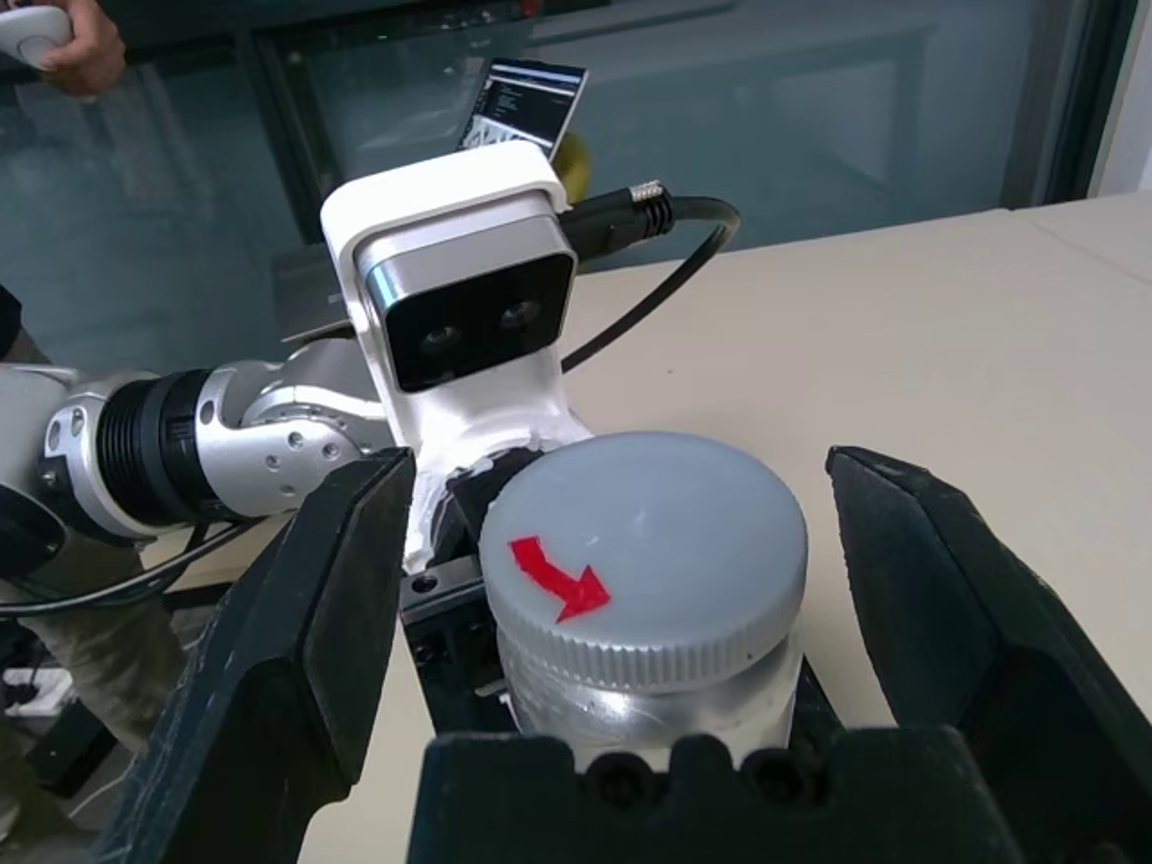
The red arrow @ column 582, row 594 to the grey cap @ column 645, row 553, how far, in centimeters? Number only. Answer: 1.3
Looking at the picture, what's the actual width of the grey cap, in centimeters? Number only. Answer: 5.1
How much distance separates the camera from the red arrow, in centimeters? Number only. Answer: 10.5
